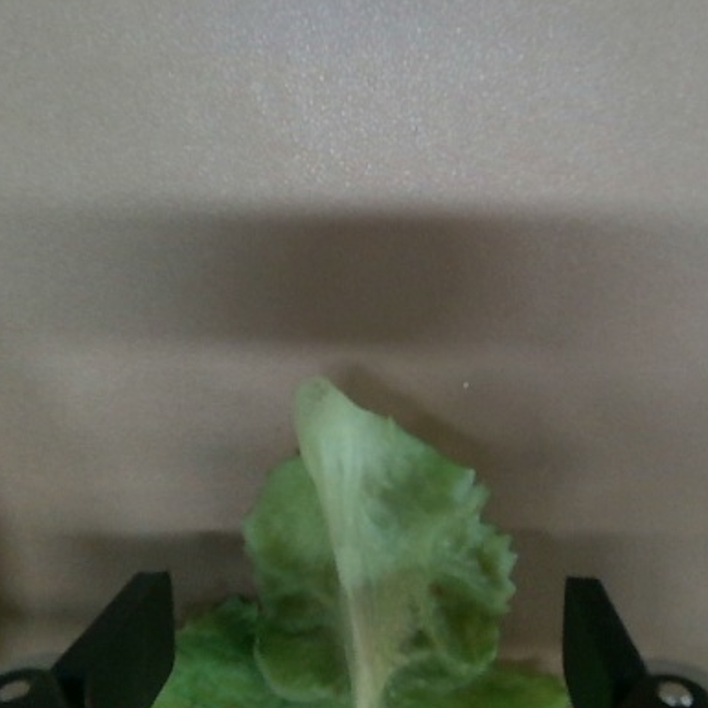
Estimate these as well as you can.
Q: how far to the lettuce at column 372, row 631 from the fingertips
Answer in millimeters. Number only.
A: 9
